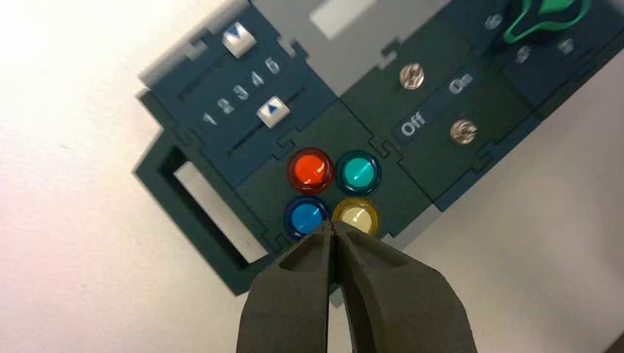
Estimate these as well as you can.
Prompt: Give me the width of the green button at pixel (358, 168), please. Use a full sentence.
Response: From the image, the width of the green button at pixel (358, 168) is estimated at 0.02 m.

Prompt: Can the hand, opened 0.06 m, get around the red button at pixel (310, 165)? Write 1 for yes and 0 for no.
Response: 1

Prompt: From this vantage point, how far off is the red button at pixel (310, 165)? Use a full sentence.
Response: The camera is separated from the red button at pixel (310, 165) by 0.22 m.

